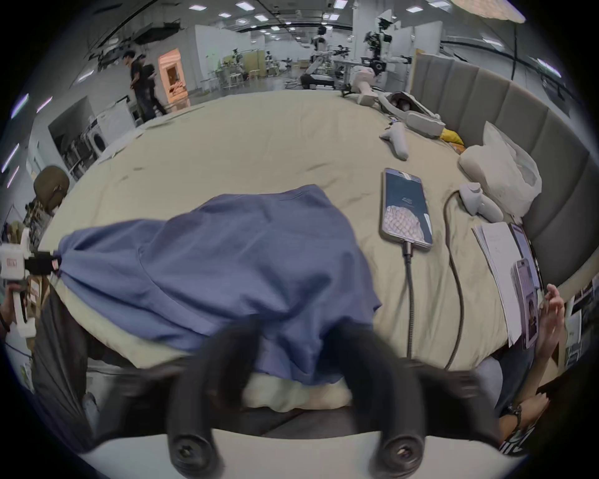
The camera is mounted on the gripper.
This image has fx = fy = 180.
What's the spatial distance between pixel column 309, row 159 and the phone at column 407, row 208 (metres)? Roughly is fine.

0.18

Is pixel column 223, row 223 farther from the camera than pixel column 419, row 232, or is it the other way around?

pixel column 223, row 223

At what distance from the camera does pixel column 309, row 159 appear (metres)? Roughly is fine.

0.29

the depth at the phone at column 407, row 208 (metres)? Roughly is fine.

0.22

From the camera, how far is pixel column 207, row 234 (metres)? Roughly is fine.

0.22

Quick one: depth of pixel column 223, row 274 (metres)? Roughly is fine.

0.19

Tell me the distance from the viewpoint to pixel column 258, row 237. Use metres. Roughly is fine.

0.22

Does pixel column 231, row 153 lie beyond 0.75 metres of the camera?

No.

